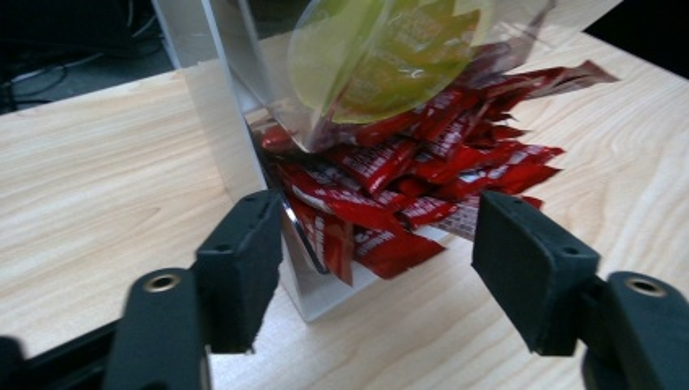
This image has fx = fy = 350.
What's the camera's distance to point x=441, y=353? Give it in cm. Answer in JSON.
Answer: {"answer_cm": 19.5}
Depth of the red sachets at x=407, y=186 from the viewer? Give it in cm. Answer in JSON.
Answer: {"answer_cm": 14.4}
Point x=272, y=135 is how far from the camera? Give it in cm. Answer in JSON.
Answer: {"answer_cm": 12.8}
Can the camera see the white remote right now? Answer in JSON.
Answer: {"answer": false}
